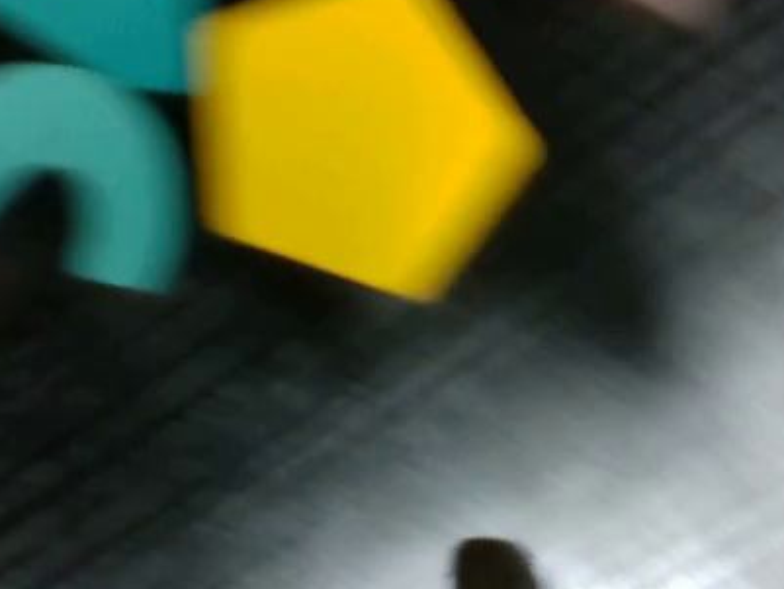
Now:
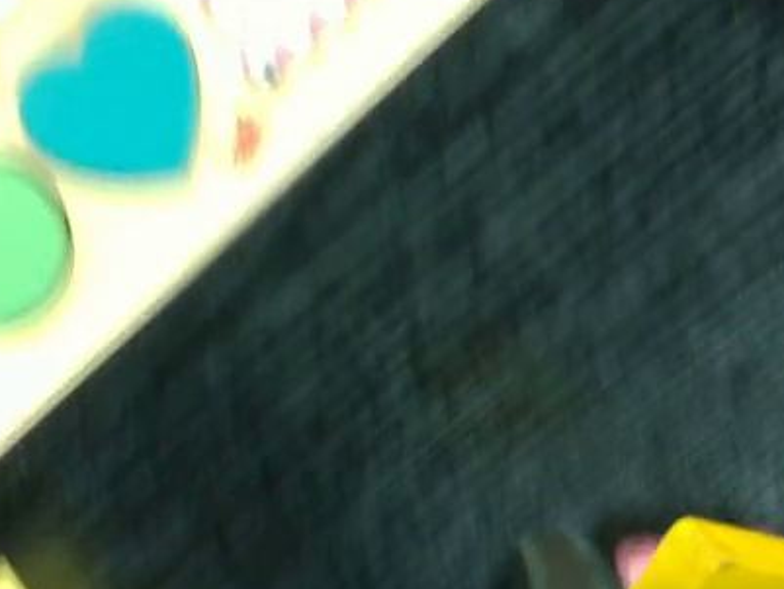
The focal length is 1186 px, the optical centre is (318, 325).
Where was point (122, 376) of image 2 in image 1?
out of view
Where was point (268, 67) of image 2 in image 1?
out of view
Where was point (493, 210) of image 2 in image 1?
out of view
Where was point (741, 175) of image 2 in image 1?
out of view
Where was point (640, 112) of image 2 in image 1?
out of view
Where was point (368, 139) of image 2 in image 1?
out of view
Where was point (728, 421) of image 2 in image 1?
out of view
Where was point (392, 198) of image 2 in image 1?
out of view
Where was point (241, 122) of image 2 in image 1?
out of view
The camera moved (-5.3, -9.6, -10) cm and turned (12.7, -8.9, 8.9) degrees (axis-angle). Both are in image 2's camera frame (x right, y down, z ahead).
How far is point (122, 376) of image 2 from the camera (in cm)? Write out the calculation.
Match in image 1: out of view, so can't triangulate
Estimated depth ≈ 25.4 cm
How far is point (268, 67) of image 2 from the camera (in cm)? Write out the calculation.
Match in image 1: out of view, so can't triangulate
Estimated depth ≈ 24.5 cm
